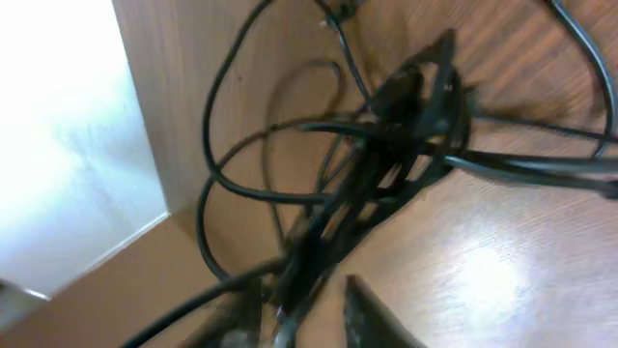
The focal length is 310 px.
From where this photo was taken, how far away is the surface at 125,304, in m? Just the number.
0.838
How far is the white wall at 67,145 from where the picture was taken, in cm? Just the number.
52.5
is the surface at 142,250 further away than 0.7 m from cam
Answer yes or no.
yes
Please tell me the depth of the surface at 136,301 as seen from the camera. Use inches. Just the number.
33.3
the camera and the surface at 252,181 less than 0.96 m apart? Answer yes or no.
yes
